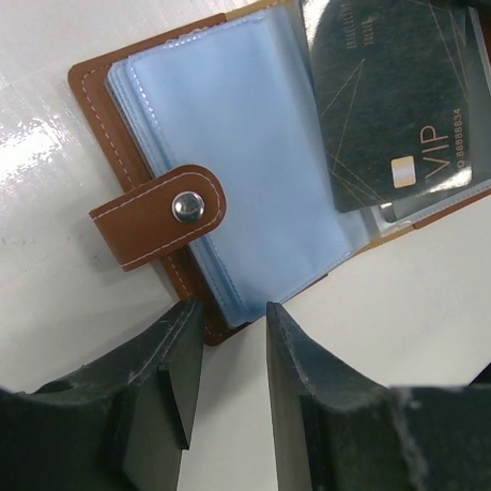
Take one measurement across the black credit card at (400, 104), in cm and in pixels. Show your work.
True size ≈ 5.4 cm
Opposite edges: (318, 106), (466, 103)
Size in pixels = √((466 - 318)² + (106 - 103)²) = 148 px
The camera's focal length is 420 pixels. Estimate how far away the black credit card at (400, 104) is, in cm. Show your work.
Depth = focal length · true size / size in pixels = 420 · 5.4 / 148 = 15.3 cm
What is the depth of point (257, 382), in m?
0.166
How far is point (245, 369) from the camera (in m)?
0.163
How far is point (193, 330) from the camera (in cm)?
12.5
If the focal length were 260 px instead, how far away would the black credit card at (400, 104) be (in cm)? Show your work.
Depth = focal length · true size / size in pixels = 260 · 5.4 / 148 = 9.5 cm
